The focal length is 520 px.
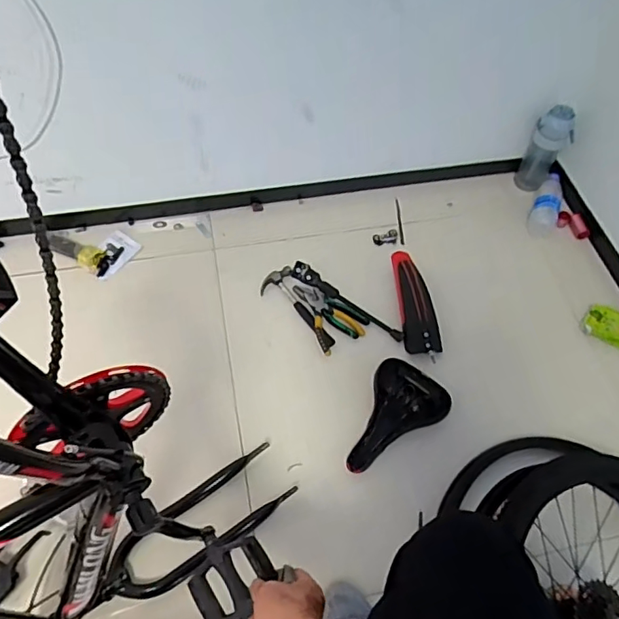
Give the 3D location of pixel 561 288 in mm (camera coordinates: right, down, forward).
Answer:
(576, -47, 1194)

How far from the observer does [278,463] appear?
39.37 inches

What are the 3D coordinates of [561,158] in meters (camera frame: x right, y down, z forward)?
(0.604, -0.362, 1.255)

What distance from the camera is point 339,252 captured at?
1.27m

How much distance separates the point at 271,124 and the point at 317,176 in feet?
0.56

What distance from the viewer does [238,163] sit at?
123.9cm

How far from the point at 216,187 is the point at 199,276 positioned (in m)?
0.23

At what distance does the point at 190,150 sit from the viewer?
3.941ft

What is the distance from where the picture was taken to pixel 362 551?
0.91m

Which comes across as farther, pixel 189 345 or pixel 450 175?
pixel 450 175

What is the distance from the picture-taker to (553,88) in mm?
1153

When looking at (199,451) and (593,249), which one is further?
(593,249)

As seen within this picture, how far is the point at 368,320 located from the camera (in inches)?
45.73

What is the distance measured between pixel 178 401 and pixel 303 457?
0.881ft

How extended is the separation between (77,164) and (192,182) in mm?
253

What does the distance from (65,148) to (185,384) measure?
586mm

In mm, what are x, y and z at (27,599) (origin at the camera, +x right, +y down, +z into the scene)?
(-456, 468, 844)

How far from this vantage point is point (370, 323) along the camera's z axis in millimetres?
1157

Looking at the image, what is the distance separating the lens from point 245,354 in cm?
112.6

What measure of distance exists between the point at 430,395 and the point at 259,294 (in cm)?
44.0

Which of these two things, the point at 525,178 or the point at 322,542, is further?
the point at 525,178

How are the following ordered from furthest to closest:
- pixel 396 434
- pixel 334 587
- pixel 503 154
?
pixel 503 154
pixel 396 434
pixel 334 587

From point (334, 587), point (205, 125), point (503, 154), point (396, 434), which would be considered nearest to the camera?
point (334, 587)
